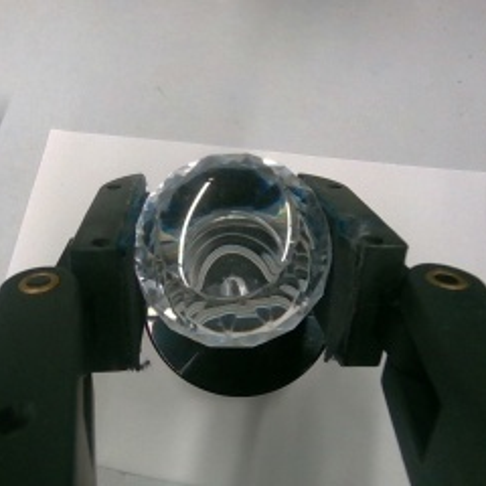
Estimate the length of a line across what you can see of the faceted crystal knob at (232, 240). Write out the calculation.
Real span ≈ 4.3 cm
Edge pixels: (232, 156), (232, 347)
Span in pixels = 347 − 156 = 191 px
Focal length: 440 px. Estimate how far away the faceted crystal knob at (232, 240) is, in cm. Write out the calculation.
Distance = focal length × real span ÷ span in pixels = 440 × 4.3 ÷ 191 = 9.9 cm
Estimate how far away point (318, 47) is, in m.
0.16
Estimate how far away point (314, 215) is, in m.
0.10
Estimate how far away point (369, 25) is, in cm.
16.0
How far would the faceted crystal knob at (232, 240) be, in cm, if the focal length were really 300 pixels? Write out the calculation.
Distance = focal length × real span ÷ span in pixels = 300 × 4.3 ÷ 191 = 6.8 cm
